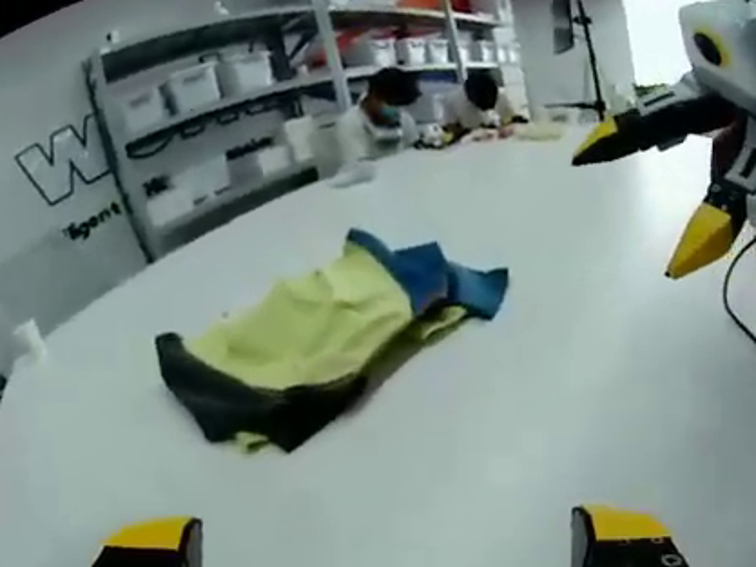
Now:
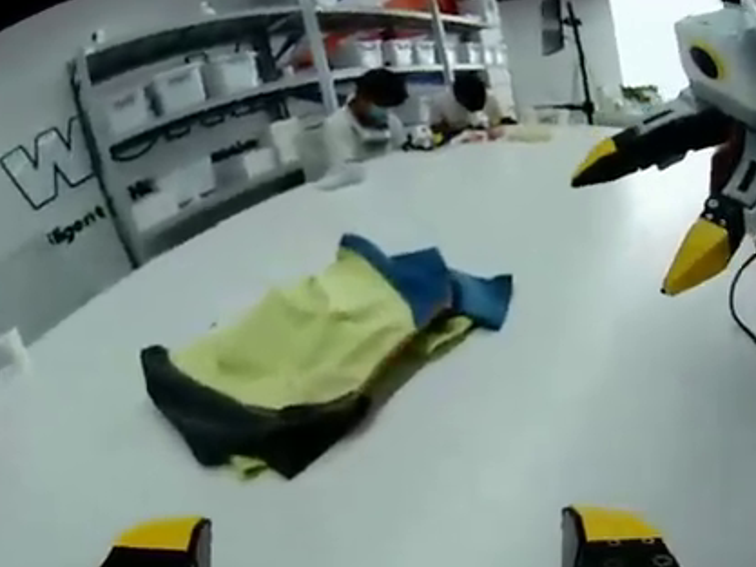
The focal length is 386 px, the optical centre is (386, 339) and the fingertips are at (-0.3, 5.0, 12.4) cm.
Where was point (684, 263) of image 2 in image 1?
[687, 249]
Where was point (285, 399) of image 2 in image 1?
[289, 381]
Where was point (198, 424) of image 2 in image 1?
[207, 403]
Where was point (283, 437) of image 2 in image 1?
[285, 414]
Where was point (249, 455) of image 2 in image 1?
[252, 431]
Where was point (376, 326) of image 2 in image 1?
[375, 315]
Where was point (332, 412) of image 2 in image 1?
[331, 390]
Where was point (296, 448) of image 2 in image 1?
[297, 424]
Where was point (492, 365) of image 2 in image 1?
[488, 352]
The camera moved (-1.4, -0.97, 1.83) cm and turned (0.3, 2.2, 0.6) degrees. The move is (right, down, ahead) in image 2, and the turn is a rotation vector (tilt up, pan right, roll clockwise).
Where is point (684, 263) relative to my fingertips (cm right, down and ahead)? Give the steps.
In image 1: (687, 249)
Lens distortion: too large to triangulate
Depth by eye ≈ 15.0 cm
Right of the camera ≈ 15.1 cm
Down from the camera ≈ -3.9 cm
From the fingertips = (right, down, depth) − fingertips = (15.1, -3.9, 15.0) − (-0.3, 5.0, 12.4) = (15.4, -8.9, 2.6) cm
Between the fingers? no
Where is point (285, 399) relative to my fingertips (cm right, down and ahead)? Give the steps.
In image 1: (289, 381)
Lens distortion: too large to triangulate
Depth by eye ≈ 30.2 cm
Right of the camera ≈ -8.2 cm
Down from the camera ≈ 4.8 cm
From the fingertips = (right, down, depth) − fingertips = (-8.2, 4.8, 30.2) − (-0.3, 5.0, 12.4) = (-7.9, -0.2, 17.8) cm
Between the fingers? no
